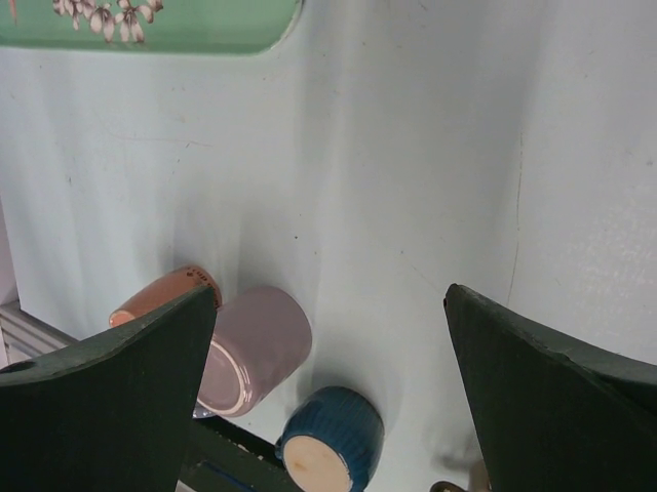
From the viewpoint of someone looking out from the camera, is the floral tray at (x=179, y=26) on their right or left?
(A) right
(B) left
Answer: (B)
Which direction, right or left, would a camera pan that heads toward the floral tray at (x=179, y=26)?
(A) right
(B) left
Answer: (B)
